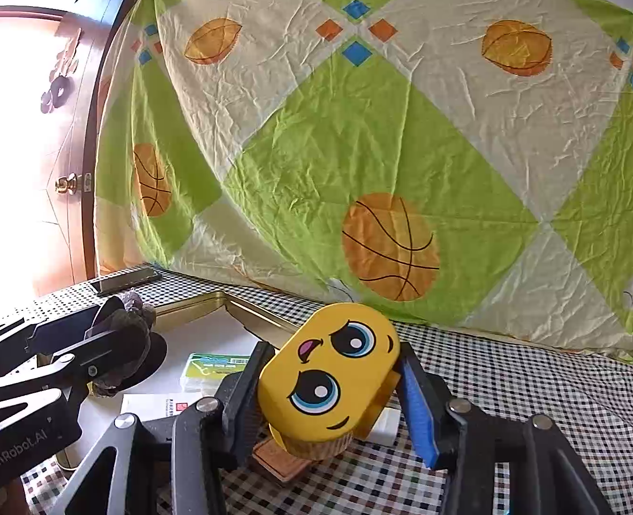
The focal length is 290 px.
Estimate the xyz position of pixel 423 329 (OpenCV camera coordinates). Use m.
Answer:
(0.176, 0.119, 0.446)

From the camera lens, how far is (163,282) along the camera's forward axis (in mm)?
539

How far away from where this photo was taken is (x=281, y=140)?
441mm

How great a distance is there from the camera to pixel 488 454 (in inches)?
1.90

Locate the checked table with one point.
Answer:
(565, 420)

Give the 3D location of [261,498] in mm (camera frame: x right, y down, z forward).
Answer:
(-43, 172, 153)

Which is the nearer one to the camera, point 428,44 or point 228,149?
point 428,44

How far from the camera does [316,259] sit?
47.2cm

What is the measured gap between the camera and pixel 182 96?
0.481 metres

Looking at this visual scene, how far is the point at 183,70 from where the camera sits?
0.467 metres

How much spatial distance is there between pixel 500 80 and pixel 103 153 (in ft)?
2.794

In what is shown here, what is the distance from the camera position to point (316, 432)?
0.076 meters

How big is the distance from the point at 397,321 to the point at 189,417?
1.446 feet

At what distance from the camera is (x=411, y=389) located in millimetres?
87

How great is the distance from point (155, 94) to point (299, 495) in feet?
2.416

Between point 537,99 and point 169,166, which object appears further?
point 169,166

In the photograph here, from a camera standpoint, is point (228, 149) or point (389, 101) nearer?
point (389, 101)

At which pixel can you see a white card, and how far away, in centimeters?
(161, 406), 19.4 centimeters

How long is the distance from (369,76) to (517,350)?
49.5cm
